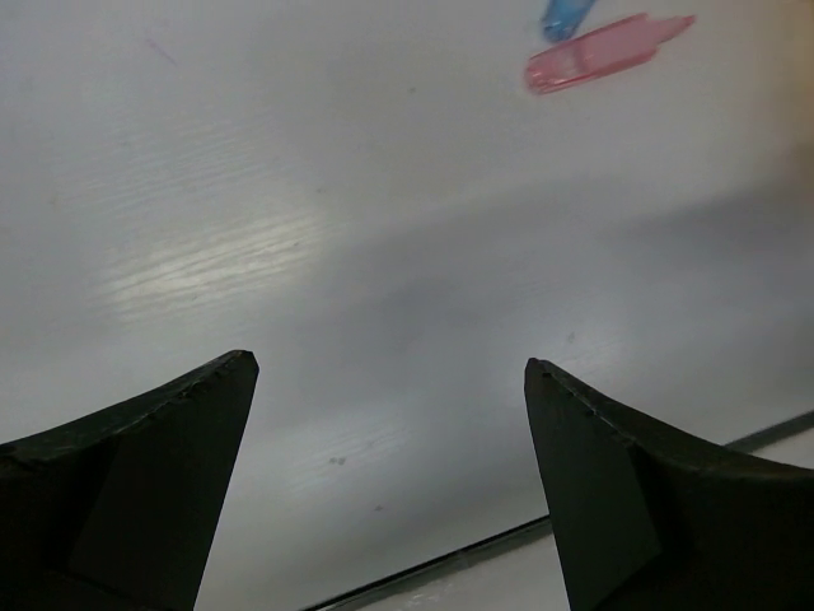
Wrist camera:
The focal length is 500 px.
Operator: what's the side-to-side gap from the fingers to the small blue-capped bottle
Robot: right 3.8 inches
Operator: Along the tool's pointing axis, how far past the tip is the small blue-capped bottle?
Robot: 9.1 inches
